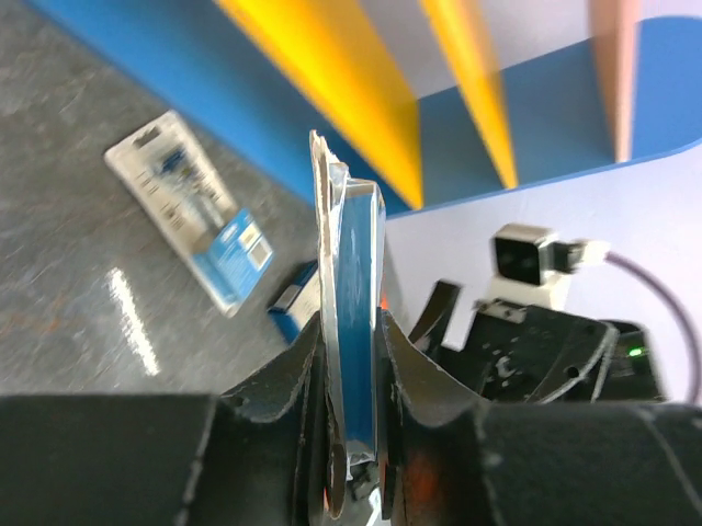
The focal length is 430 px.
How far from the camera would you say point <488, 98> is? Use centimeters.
Close to 47.8 centimeters.
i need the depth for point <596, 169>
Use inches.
The depth is 20.6 inches.
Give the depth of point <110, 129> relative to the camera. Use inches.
Its depth is about 14.5 inches.
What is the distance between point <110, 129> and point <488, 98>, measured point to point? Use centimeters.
Straight line: 38.3 centimeters.
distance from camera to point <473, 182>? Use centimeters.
Estimated at 60.1 centimeters.
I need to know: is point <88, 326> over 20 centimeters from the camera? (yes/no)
Yes
